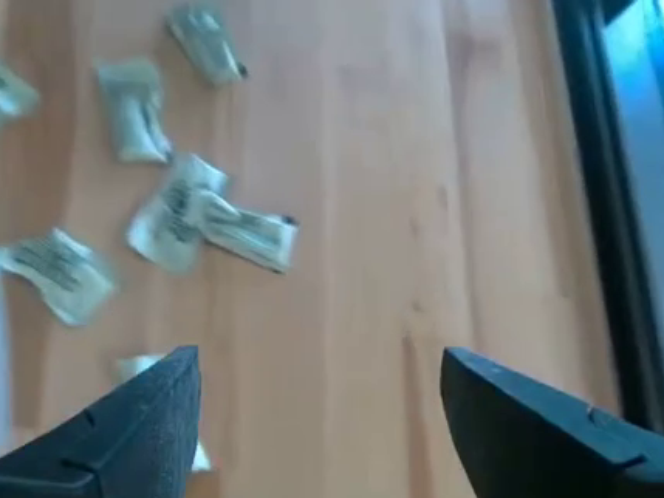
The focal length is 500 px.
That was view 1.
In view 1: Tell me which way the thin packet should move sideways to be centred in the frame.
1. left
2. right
2
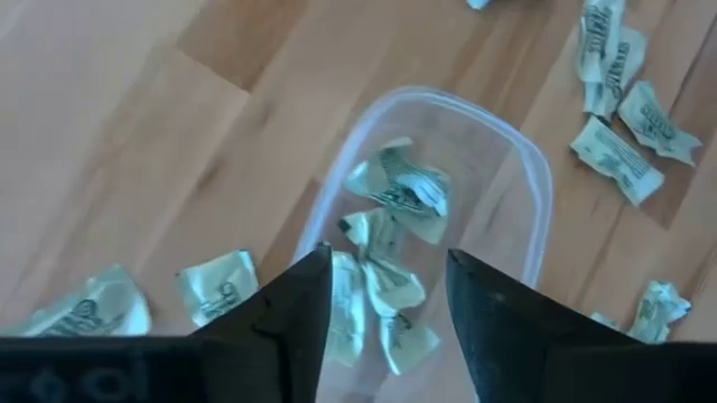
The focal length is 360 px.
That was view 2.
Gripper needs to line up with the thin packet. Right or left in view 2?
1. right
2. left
1
